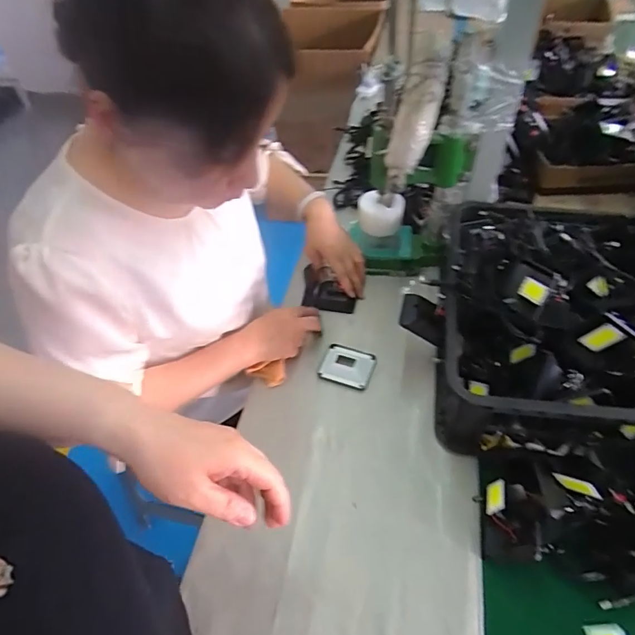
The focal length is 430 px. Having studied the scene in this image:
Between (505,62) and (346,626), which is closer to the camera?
(346,626)

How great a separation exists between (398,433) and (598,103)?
913mm

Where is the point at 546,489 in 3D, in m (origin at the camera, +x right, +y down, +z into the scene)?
(0.265, 0.199, 0.497)

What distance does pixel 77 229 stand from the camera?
46.8 centimetres

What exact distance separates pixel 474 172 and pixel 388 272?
0.229 meters

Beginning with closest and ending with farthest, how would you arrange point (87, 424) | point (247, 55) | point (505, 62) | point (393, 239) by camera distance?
point (87, 424), point (247, 55), point (505, 62), point (393, 239)

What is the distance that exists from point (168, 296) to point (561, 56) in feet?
4.364

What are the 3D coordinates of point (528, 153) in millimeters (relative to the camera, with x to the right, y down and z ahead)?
(490, -381, 1005)

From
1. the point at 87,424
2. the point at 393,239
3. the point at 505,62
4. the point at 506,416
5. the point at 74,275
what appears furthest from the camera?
the point at 393,239

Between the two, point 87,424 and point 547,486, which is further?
point 547,486

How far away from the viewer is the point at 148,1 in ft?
1.206

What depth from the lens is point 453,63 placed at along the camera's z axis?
599mm

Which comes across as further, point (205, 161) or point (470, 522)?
point (470, 522)

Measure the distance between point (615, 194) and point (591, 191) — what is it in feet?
0.184

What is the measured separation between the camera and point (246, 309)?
694mm

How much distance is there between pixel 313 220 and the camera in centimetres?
74.6

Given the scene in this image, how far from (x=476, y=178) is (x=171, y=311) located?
53.1cm

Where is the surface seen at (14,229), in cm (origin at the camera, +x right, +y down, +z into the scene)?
(-32.2, -9.3, 46.5)

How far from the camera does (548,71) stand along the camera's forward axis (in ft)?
4.037

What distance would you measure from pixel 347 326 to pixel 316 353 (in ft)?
0.274

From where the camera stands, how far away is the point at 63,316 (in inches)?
19.30

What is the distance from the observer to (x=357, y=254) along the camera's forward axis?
811mm

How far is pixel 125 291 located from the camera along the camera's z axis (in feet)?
1.730
